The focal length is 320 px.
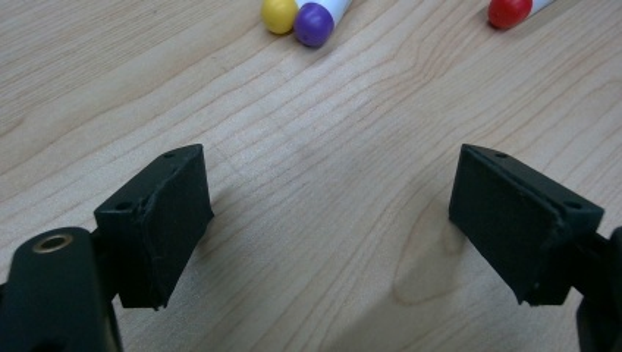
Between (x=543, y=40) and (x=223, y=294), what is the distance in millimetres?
157

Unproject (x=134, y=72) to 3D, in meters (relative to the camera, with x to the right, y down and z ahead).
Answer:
(-0.069, -0.040, 0.123)

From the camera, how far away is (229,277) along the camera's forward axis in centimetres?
9.3

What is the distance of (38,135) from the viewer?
11.1 centimetres

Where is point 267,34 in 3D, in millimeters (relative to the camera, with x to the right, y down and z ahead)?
(-18, -59, 132)

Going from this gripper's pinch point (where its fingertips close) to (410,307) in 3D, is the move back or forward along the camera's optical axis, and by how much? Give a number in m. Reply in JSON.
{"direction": "back", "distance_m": 0.018}

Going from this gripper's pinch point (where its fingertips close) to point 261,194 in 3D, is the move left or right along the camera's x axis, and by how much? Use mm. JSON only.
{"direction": "left", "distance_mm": 21}

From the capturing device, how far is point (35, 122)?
0.11 metres

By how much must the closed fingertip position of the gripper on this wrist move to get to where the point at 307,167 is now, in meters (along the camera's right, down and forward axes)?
(-0.006, 0.002, -0.001)

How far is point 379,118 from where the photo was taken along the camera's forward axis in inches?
4.54

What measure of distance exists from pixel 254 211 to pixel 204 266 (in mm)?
22

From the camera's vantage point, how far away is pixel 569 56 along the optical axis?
0.421ft

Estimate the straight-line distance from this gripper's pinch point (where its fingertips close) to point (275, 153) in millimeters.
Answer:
17

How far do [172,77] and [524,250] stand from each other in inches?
4.91

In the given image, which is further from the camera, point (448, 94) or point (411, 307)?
point (448, 94)

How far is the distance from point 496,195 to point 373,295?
44mm

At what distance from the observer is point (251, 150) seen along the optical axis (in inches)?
4.31

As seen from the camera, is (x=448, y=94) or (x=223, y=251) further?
(x=448, y=94)

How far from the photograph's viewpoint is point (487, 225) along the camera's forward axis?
7.2 centimetres

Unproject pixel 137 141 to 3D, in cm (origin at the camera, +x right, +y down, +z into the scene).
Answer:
(-6.1, -1.2, 11.1)

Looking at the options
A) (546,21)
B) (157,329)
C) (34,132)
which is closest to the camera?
(157,329)

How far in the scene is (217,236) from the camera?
0.10m

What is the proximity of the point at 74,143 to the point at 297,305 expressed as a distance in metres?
0.10

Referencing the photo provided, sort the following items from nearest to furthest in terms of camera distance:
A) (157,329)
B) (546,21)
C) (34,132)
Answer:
(157,329)
(34,132)
(546,21)

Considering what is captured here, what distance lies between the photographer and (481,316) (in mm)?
89

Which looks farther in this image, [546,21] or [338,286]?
[546,21]

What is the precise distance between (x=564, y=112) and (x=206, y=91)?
0.13 m
